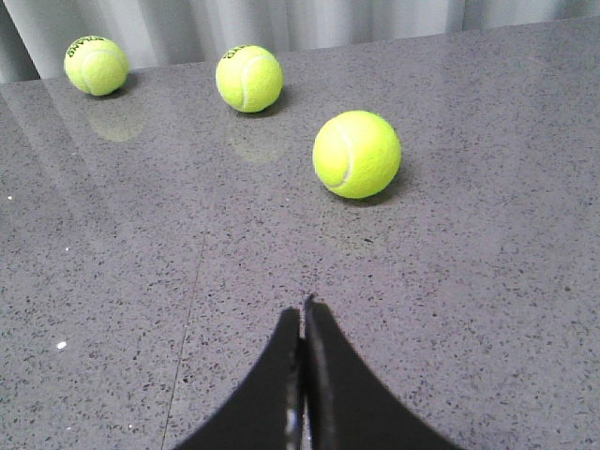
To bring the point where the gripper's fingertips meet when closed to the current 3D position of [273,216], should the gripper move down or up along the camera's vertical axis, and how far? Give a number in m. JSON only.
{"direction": "up", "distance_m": 0.031}

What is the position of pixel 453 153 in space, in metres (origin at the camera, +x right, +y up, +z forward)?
(0.132, 0.054, 0.405)

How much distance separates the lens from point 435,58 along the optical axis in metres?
0.56

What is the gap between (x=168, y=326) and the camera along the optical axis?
292mm

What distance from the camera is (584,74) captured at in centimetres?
48.9

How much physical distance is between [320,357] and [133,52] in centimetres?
64.0

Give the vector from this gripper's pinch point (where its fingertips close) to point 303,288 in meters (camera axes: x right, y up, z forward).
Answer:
(-0.001, -0.017, 0.187)

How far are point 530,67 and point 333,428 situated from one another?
550mm

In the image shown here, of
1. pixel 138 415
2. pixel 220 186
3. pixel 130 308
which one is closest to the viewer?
pixel 138 415

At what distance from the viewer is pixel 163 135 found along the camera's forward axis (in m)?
0.48

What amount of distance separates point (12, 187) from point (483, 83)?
0.49m

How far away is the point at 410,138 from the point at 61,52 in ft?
1.59

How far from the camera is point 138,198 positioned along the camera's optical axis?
40.2 cm

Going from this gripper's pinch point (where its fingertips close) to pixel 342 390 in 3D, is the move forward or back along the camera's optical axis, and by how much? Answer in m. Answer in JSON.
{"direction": "back", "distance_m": 0.041}

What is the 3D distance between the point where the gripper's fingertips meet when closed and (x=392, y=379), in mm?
151

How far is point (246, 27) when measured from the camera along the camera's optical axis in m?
0.61

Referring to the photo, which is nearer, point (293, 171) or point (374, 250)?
point (374, 250)

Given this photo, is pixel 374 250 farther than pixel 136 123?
No

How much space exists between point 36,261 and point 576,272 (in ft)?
1.25

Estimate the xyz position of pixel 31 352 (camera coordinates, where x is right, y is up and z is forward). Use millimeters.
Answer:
(-169, -85, 288)

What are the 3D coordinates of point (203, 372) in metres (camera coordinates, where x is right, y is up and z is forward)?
(-0.057, -0.090, 0.265)

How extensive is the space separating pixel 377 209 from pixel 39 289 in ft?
0.83

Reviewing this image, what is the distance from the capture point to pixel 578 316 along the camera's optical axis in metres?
0.27

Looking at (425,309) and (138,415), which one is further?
(425,309)

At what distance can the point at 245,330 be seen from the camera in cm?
28.4

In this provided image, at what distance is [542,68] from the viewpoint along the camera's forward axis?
0.51 m

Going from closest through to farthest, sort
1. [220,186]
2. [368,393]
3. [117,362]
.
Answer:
[368,393], [117,362], [220,186]
